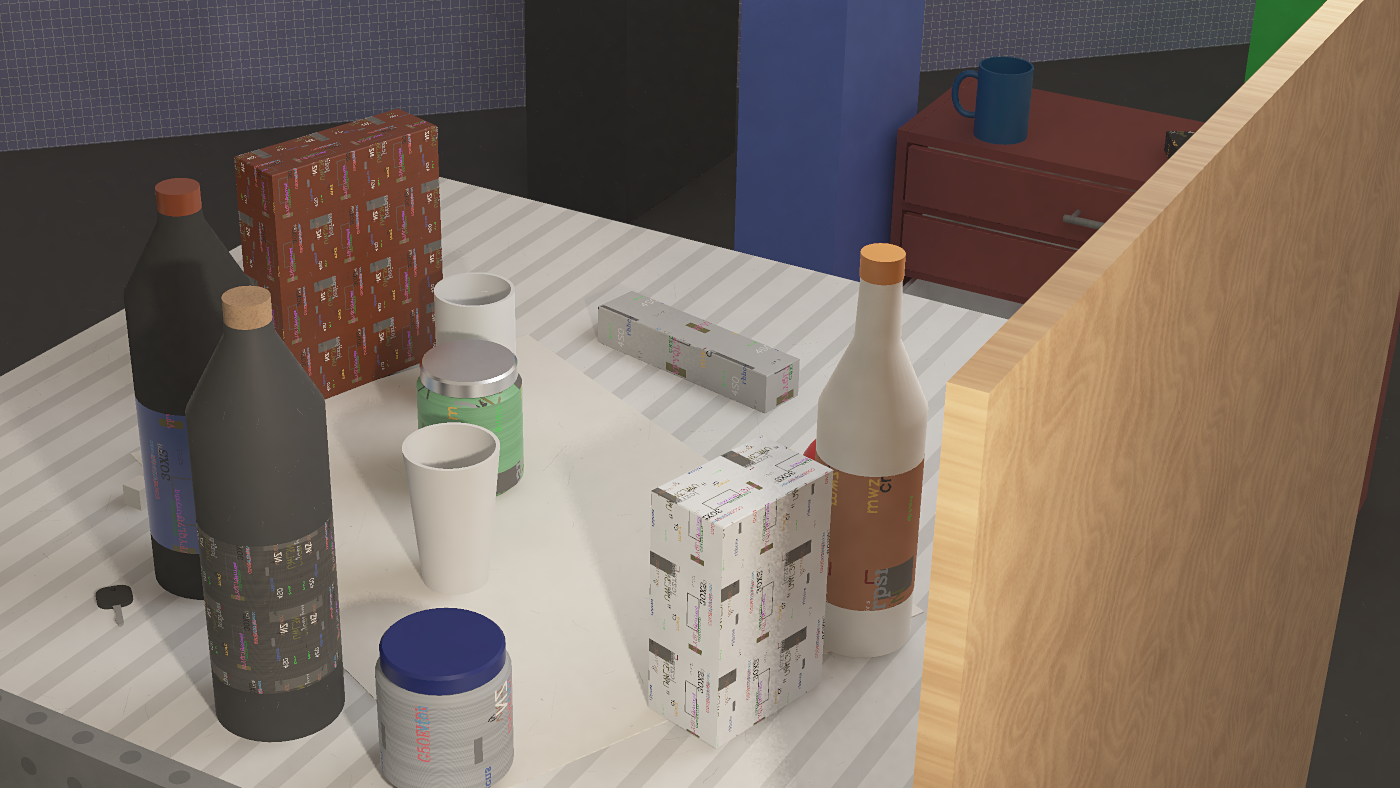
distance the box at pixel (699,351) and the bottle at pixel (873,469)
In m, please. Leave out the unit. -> 0.44
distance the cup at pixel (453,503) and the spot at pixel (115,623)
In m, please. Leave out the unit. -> 0.26
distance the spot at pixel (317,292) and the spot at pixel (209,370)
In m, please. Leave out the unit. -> 0.47
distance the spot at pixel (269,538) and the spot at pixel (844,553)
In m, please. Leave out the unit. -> 0.40
